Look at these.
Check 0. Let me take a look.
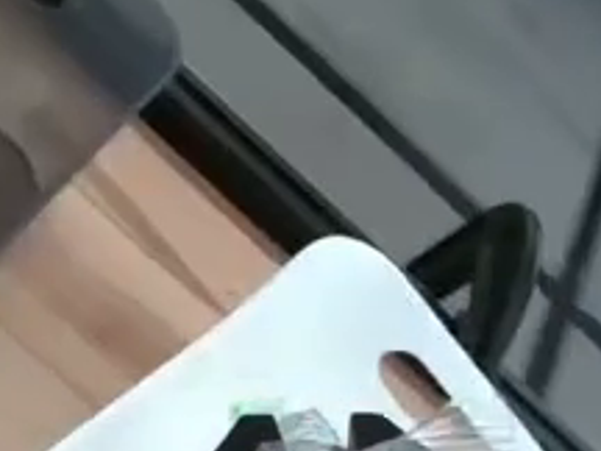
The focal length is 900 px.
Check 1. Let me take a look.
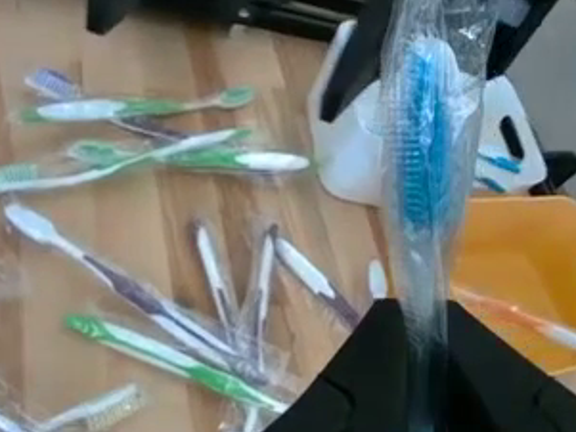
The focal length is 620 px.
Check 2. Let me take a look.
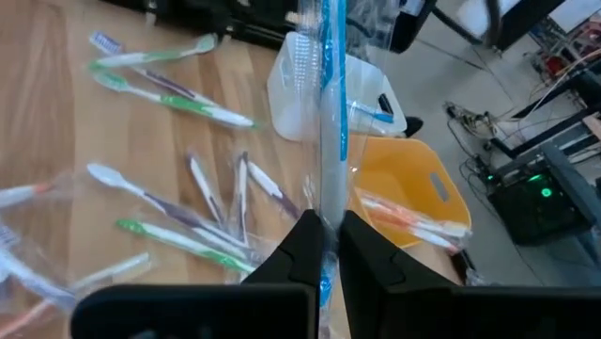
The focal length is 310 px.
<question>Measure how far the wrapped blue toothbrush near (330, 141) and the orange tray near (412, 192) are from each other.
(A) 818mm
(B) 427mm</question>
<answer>(B) 427mm</answer>
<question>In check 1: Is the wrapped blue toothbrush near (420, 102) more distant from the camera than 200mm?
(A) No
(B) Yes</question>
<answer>(A) No</answer>
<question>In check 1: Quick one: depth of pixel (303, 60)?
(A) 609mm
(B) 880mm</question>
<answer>(A) 609mm</answer>
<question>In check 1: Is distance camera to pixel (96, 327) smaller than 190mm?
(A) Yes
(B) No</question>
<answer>(B) No</answer>
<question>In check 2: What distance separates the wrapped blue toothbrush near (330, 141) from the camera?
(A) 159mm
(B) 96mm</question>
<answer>(B) 96mm</answer>
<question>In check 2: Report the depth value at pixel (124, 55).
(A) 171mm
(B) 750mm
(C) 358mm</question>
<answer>(C) 358mm</answer>
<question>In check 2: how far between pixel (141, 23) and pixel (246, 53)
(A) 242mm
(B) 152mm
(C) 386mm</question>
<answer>(B) 152mm</answer>
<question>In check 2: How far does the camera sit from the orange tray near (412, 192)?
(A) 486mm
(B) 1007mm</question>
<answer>(A) 486mm</answer>
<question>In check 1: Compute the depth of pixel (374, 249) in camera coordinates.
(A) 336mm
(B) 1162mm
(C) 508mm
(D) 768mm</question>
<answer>(C) 508mm</answer>
